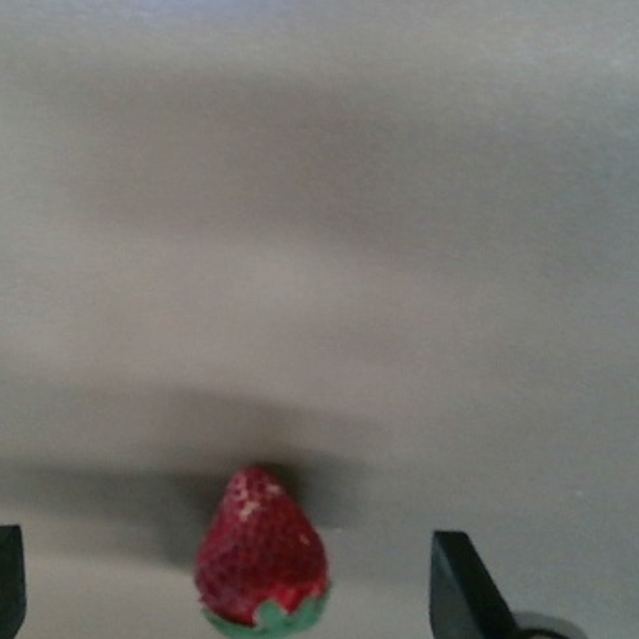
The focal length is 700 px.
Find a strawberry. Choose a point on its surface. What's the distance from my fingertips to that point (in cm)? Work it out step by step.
Where the fingertips would meet: pixel (234, 545), depth ≈ 16.4 cm
Strawberry: pixel (262, 559), depth ≈ 14.8 cm
Ahead = object depth - fingertip depth = 14.8 - 16.4 = -1.6 cm
Right of the fingertips ≈ 0.7 cm
Down from the fingertips ≈ -0.2 cm
Total distance = √(ahead² + right² + down²) = √((-1.6)² + 0.7² + (-0.2)²) = 1.8 cm
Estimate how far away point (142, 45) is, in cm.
13.4
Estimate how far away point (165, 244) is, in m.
0.148
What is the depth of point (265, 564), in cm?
14.8
